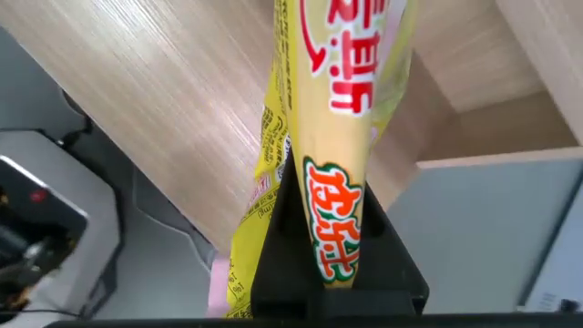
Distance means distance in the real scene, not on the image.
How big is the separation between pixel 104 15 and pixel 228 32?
6.00 inches

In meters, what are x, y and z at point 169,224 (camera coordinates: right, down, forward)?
(-0.450, 0.230, 1.092)

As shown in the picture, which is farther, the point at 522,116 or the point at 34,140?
the point at 34,140

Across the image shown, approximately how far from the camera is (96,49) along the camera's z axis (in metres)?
0.35

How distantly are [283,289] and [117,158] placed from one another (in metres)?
1.10

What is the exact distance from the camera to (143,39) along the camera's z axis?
37.7 cm

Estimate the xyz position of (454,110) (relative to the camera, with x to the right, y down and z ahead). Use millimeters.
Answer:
(285, -91, 520)

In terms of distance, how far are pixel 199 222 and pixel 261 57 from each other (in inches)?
9.80

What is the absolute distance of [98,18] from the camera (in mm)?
359

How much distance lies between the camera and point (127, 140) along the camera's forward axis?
0.36m

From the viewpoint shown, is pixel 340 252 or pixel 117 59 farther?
pixel 117 59

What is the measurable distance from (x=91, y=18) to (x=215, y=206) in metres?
0.28

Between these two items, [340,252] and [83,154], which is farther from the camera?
[83,154]

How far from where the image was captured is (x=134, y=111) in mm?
365

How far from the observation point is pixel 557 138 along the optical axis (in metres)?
0.33

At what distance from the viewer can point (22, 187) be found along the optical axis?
0.81 m

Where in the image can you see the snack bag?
[342, 118]

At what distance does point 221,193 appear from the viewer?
15.60 inches
